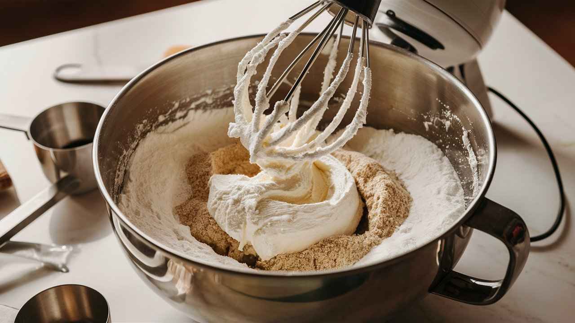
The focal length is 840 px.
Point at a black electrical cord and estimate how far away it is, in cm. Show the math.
Location: (552, 163)
Edges: (493, 88), (558, 227)
Apparent size = sqrt((558 - 493)^2 + (227 - 88)^2) = 153 px
True size ≈ 11.2 cm
Depth = focal length * true size / apparent size = 840 * 11.2 / 153 = 61.5 cm
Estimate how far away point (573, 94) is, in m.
0.713
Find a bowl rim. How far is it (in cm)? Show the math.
Location: (293, 273)
Edges: (98, 184), (494, 167)
Apparent size = sqrt((494 - 98)^2 + (184 - 167)^2) = 396 px
True size ≈ 21.4 cm
Depth = focal length * true size / apparent size = 840 * 21.4 / 396 = 45.4 cm
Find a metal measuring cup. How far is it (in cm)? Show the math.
Location: (65, 306)
Edges: (20, 308), (108, 304)
Apparent size = sqrt((108 - 20)^2 + (308 - 304)^2) = 88 px
True size ≈ 5.3 cm
Depth = focal length * true size / apparent size = 840 * 5.3 / 88 = 50.6 cm
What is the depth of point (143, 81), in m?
0.558
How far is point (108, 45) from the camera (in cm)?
77.8
